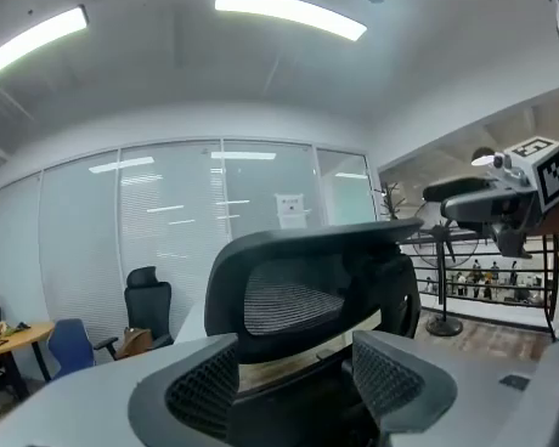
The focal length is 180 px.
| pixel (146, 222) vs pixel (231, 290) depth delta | 1.3 m |
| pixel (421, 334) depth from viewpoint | 1.3 m |
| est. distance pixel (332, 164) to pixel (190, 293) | 2.2 m |
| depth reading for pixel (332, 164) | 2.3 m |
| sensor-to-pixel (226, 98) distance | 1.9 m |
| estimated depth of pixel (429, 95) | 1.5 m |
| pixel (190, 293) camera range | 1.5 m |
